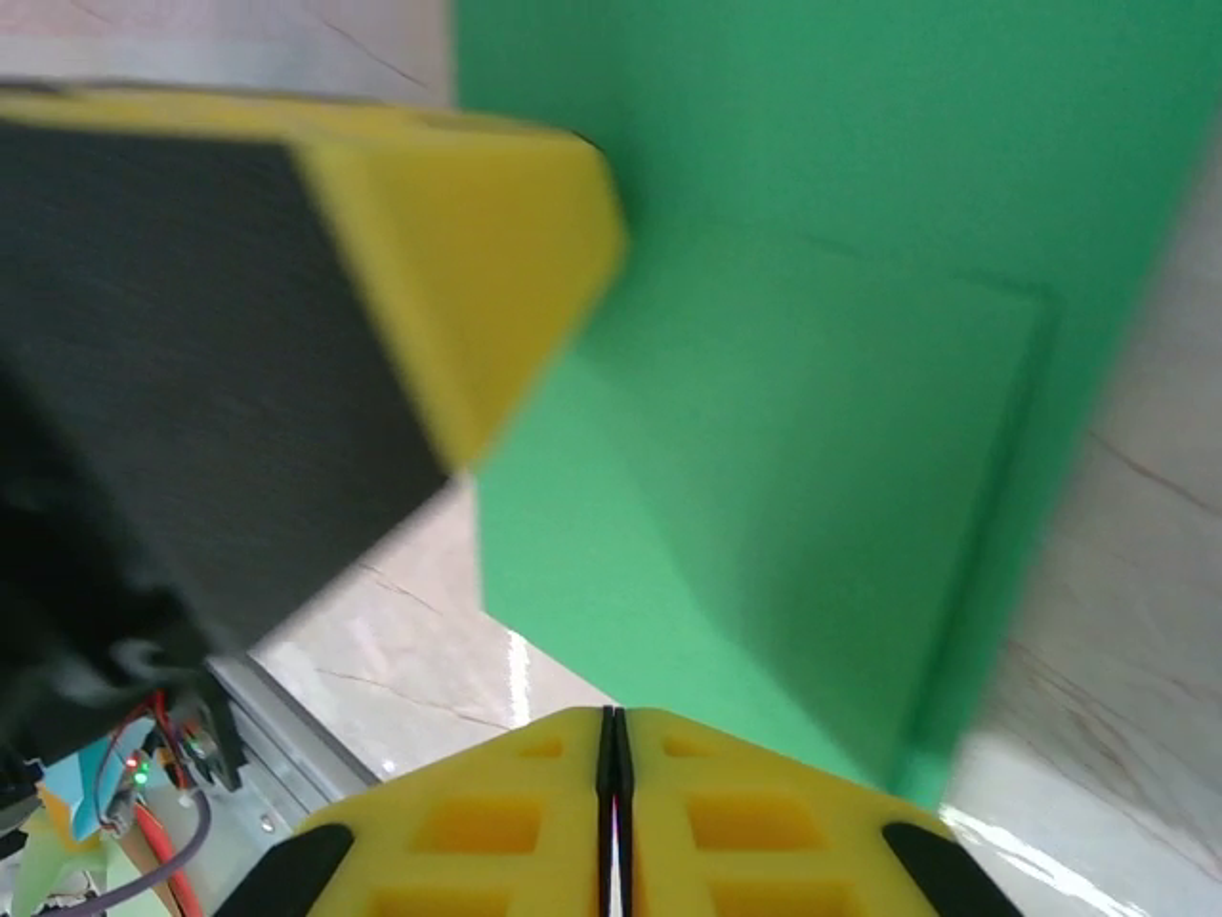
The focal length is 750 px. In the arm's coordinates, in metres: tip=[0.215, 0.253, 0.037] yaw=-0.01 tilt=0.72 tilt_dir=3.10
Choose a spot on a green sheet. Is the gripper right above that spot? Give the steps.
Green sheet: at (1007, 144)
Going straight down, the gripper lands at: (745, 627)
Gap right in the picture ≈ 0.024 m
Gap up in the picture ≈ 0.068 m
Picture right, in the arm's axes = (cos(yaw), sin(yaw)) = (cos(-0.01), sin(-0.01)) = (1.000, -0.010)
Picture up, in the arm's axes = (-sin(yaw), cos(yaw)) = (0.010, 1.000)
Move = gap right × picture right + gap up × picture up = 0.024 × (1.000, -0.010) + 0.068 × (0.010, 1.000) = (0.025, 0.068) m
Target = tip + move = (0.215, 0.253) + (0.025, 0.068) = (0.240, 0.321) m
Length of the move = √(0.025² + 0.068²) = 0.072 m
Lined up (within 0.02 m)? 0.072 ≥ 0.02, so no
